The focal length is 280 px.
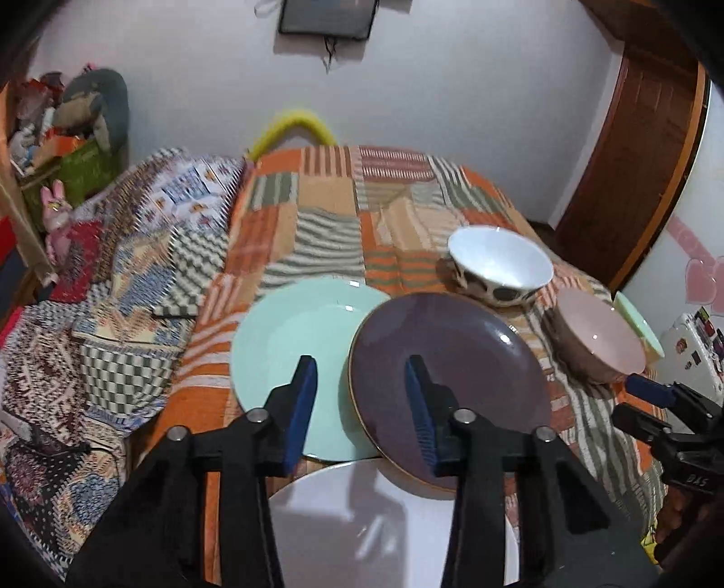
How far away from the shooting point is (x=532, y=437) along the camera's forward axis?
0.06 metres

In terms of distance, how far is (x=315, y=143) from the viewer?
4.032 feet

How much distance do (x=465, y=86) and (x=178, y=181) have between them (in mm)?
1460

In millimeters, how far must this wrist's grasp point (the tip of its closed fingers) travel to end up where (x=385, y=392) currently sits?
76

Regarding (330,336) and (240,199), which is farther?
(240,199)

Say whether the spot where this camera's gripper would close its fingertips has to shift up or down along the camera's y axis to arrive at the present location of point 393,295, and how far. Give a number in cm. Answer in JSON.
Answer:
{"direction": "up", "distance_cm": 3.2}

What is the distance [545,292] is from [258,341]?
0.38 m

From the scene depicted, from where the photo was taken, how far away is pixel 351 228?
45.9 centimetres

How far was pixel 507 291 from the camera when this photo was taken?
0.28 meters

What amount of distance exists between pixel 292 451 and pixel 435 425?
0.142 ft

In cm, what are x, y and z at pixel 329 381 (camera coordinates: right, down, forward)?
(-2.8, 7.6, 22.8)

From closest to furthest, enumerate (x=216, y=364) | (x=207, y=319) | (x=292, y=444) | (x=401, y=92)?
(x=292, y=444), (x=216, y=364), (x=207, y=319), (x=401, y=92)

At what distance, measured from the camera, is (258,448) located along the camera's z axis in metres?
0.07

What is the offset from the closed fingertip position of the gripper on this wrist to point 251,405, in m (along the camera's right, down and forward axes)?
(-0.084, 0.051, 0.055)

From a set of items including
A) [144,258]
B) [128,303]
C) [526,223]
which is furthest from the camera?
[526,223]

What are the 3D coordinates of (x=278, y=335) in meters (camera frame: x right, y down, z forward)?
(-0.078, 0.040, 0.246)

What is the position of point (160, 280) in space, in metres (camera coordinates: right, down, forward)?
(-0.339, -0.020, 0.377)

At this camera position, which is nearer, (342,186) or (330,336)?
(330,336)

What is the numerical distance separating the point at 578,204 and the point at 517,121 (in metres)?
0.94

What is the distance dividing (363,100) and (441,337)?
131.8cm

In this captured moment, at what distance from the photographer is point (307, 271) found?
13.06 inches

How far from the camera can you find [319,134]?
1.19 metres

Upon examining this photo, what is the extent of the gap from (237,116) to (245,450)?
1415mm

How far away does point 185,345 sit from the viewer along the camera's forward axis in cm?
30.8

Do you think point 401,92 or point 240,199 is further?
point 401,92

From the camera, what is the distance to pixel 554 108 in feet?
4.08

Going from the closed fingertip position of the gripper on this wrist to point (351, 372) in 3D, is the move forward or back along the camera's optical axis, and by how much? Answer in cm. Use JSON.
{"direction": "forward", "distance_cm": 6.2}
